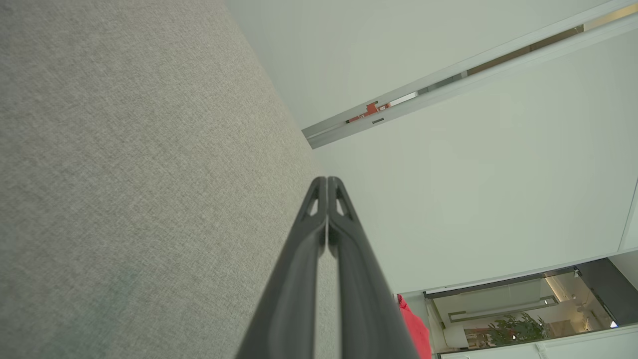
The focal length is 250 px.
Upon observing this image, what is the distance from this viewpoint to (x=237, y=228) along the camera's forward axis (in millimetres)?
220

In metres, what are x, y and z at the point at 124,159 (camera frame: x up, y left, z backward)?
(0.008, 0.125, -0.154)

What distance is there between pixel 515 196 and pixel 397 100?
544 mm

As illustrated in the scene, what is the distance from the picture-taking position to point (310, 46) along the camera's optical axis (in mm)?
649

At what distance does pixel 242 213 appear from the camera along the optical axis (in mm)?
232

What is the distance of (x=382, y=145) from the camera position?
774 millimetres

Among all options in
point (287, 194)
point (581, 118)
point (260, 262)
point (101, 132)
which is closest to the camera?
point (101, 132)

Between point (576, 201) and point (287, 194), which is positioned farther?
point (576, 201)

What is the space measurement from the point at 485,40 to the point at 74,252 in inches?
31.71

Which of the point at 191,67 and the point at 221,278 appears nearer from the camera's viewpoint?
the point at 221,278

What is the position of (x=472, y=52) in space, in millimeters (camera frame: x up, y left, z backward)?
(304, -393, -607)

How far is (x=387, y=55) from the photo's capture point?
63.7 cm

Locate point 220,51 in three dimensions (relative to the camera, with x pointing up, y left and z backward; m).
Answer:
(0.144, 0.116, -0.287)

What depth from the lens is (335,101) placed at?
2.376 ft

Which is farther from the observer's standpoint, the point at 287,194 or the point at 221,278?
the point at 287,194

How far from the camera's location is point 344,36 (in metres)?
0.625

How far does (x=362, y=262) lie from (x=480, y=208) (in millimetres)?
979

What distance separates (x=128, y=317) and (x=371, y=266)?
152mm

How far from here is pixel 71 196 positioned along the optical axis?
12.5 cm

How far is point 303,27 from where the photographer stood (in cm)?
62.7

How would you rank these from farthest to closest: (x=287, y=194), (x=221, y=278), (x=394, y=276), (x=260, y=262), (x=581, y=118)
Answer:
(x=394, y=276) > (x=581, y=118) > (x=287, y=194) > (x=260, y=262) > (x=221, y=278)

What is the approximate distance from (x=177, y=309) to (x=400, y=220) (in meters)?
0.887

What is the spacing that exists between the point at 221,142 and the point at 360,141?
1.947ft
